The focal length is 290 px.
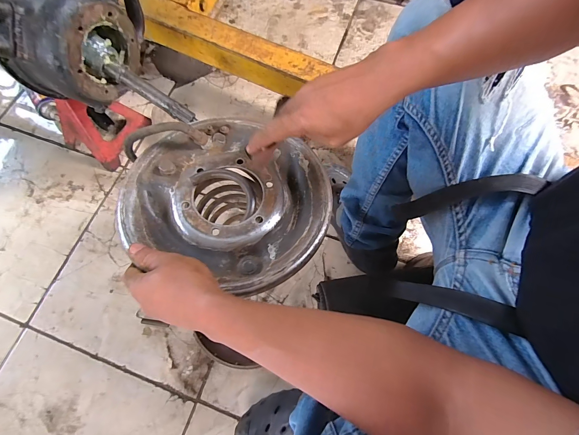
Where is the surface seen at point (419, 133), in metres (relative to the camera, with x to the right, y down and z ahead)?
(0.166, -0.107, 0.366)

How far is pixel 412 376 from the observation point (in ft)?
0.663

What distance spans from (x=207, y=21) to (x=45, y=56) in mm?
388

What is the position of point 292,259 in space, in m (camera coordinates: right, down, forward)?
(0.003, 0.050, 0.339)

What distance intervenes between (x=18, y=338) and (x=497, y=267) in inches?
33.89

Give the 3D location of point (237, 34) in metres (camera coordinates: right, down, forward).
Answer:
(-0.120, -0.418, 0.658)

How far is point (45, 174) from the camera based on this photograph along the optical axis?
0.722 metres

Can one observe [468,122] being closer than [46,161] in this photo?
Yes

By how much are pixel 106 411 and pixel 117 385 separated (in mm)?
47

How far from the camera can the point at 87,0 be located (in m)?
0.397

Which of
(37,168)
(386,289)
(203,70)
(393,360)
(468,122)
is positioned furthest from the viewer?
(203,70)

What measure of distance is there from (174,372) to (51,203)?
50.3cm

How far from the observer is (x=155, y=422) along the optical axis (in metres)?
0.551

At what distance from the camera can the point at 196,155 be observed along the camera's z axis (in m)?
0.415

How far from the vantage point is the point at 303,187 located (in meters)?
0.419

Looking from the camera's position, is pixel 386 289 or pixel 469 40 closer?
pixel 469 40

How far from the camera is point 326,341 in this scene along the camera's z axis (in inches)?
9.05

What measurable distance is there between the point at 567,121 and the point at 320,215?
0.848 meters

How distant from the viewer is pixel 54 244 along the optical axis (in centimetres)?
66.2

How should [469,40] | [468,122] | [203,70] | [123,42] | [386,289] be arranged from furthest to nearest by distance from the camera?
[203,70]
[123,42]
[386,289]
[468,122]
[469,40]

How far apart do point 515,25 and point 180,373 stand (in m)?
0.719

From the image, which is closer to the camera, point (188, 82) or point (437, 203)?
point (437, 203)

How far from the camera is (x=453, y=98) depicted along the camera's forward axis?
0.342 meters
